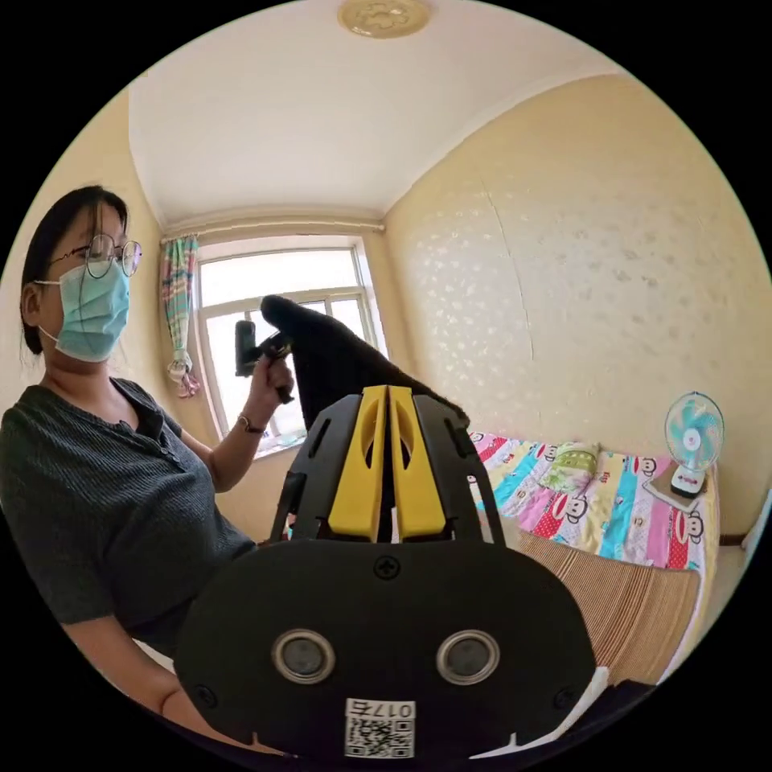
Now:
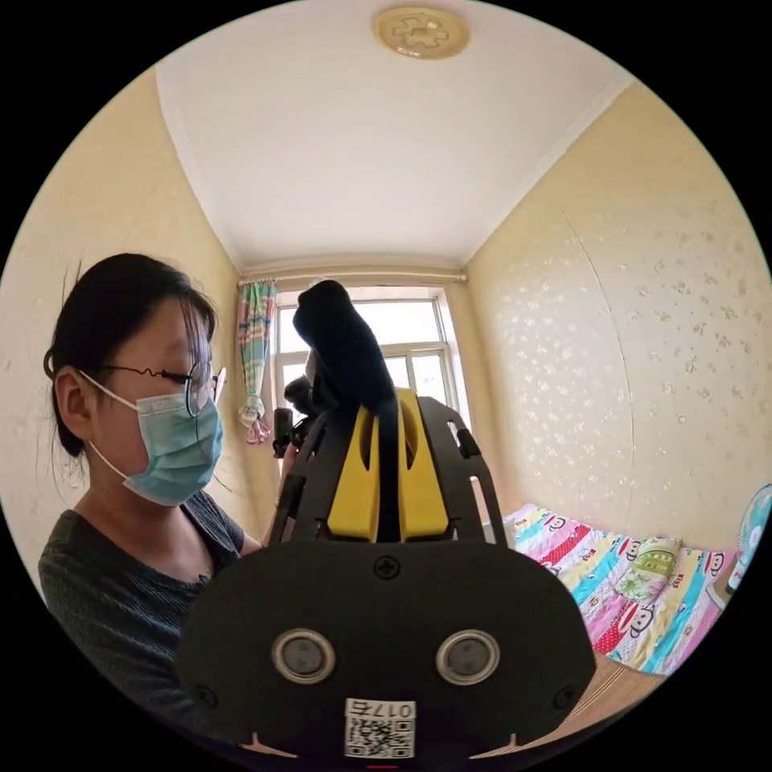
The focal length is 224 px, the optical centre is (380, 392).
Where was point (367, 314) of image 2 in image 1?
[287, 261]
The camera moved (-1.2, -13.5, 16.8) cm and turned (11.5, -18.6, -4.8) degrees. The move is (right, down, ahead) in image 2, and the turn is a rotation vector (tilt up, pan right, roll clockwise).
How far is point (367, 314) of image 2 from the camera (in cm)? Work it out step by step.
Match in image 1: (287, 261)
Lens distortion: too large to triangulate
Depth ≈ 195.5 cm
